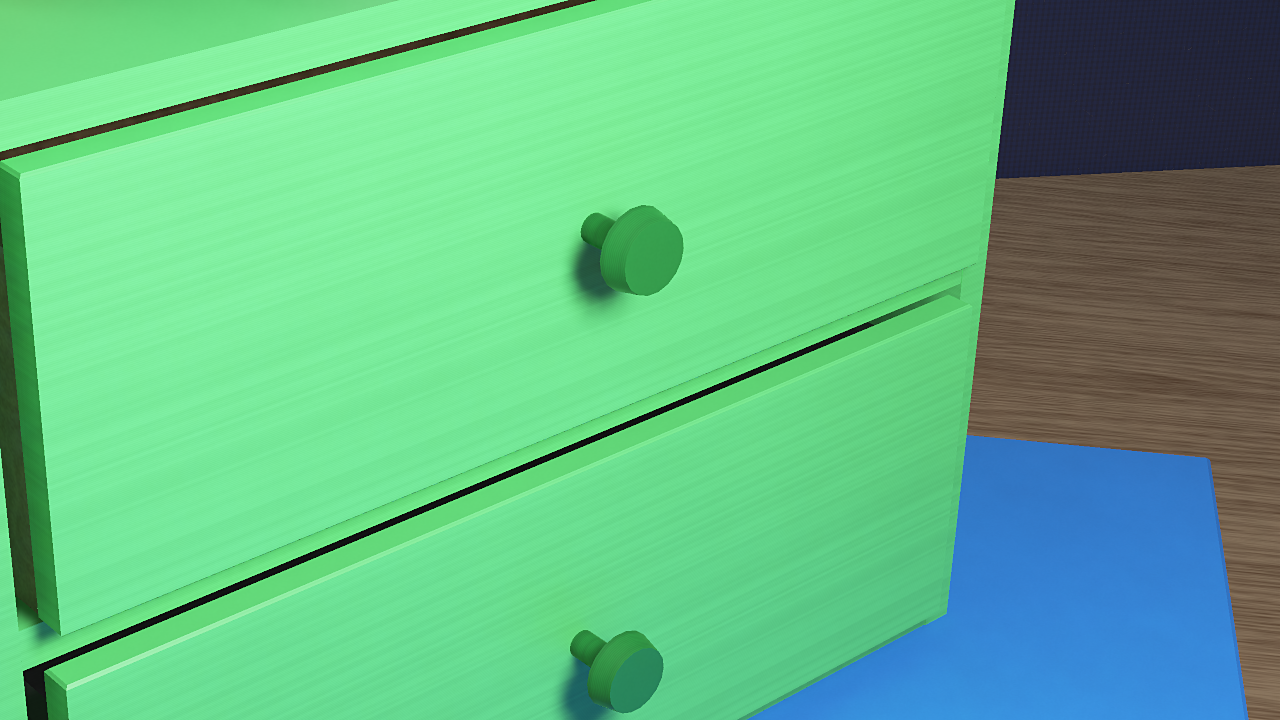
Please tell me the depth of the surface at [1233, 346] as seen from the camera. 120.1 in
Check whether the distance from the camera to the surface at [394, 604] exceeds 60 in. no
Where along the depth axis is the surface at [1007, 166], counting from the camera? 137.3 in
